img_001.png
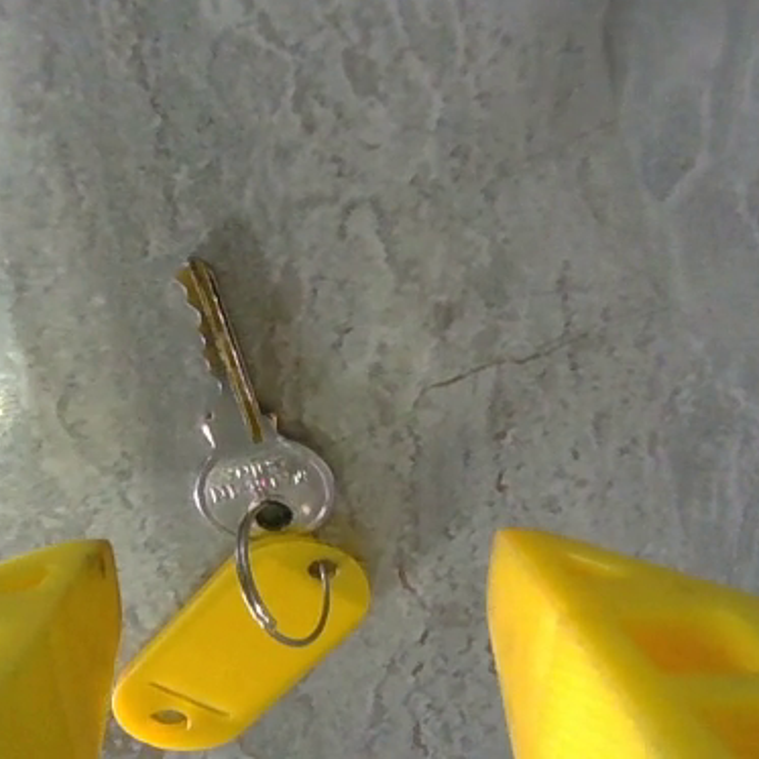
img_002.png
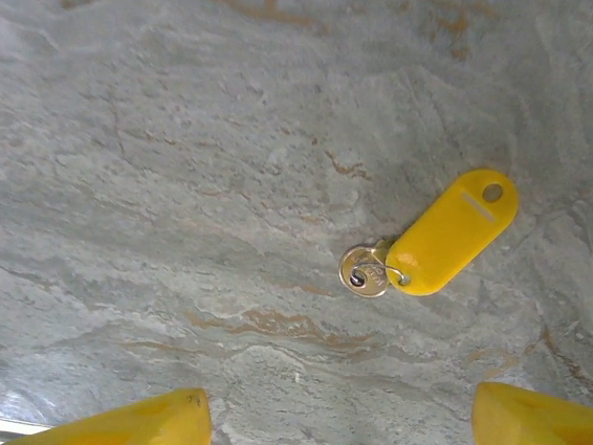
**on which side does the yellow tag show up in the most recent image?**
right

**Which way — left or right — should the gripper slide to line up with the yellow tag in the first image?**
left

